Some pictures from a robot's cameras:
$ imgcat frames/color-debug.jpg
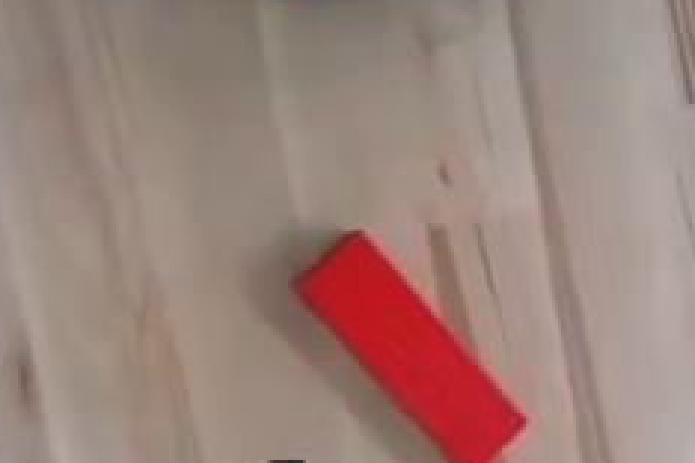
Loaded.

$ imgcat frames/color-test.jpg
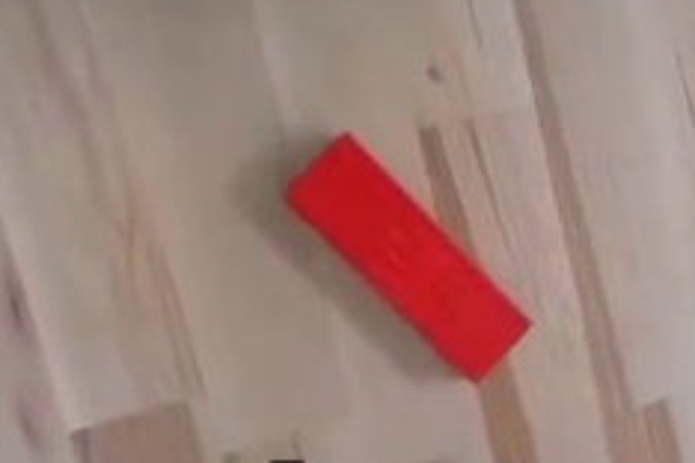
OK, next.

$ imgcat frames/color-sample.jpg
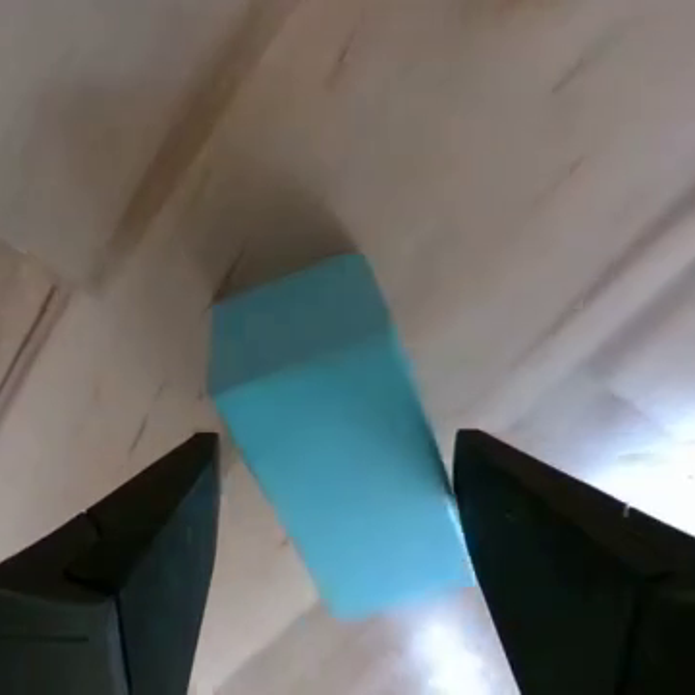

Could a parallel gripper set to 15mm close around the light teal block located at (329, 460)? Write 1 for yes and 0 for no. 0
